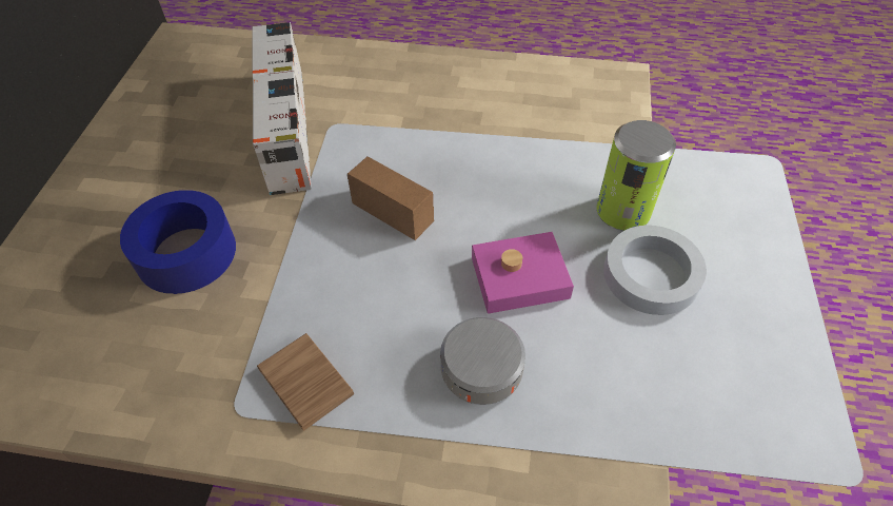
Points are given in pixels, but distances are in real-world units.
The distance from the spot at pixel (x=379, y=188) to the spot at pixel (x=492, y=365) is 10 inches.
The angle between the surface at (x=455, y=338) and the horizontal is 1 deg.
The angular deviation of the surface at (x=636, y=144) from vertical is 90 deg.
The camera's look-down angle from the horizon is 52 deg.
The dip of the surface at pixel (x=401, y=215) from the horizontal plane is 90 deg.
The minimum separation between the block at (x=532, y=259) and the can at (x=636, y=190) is 3 inches.
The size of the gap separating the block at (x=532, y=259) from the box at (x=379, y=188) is 3 inches.
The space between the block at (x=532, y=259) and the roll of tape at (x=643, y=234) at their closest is 2 inches.
